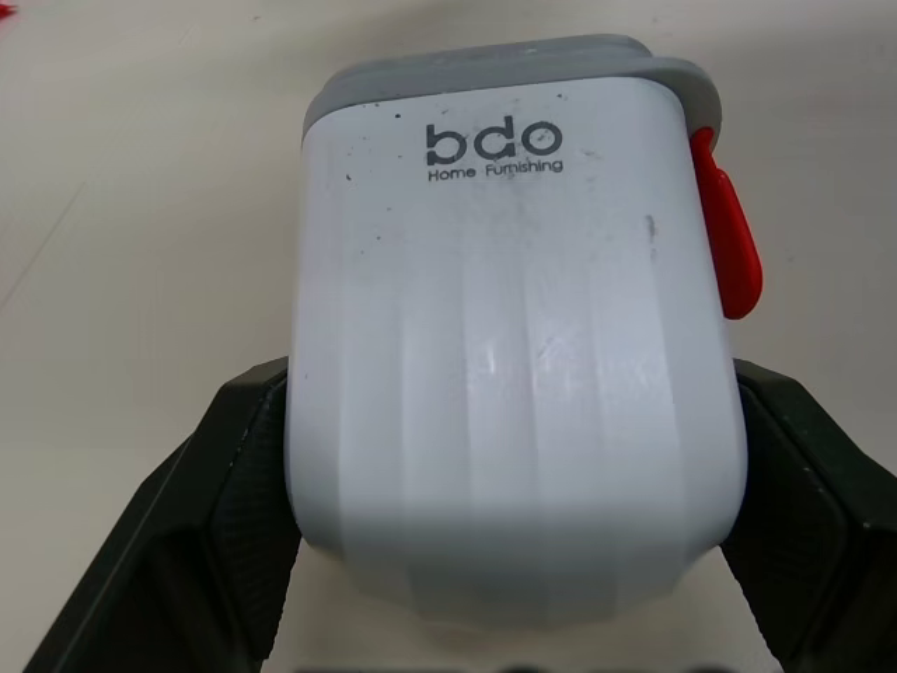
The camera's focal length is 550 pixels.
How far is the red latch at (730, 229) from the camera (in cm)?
9.0
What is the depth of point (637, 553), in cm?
6.3
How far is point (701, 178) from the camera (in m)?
0.085
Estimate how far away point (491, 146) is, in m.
0.078
